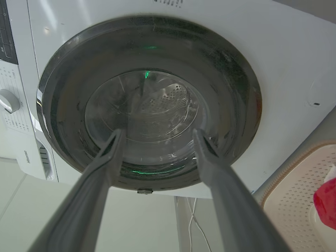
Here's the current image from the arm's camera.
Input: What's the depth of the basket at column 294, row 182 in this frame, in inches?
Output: The depth is 18 in.
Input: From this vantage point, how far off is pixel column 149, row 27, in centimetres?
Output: It's about 26 cm away.
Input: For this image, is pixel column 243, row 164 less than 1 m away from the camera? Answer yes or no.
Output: Yes.
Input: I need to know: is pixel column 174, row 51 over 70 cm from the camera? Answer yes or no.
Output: No.
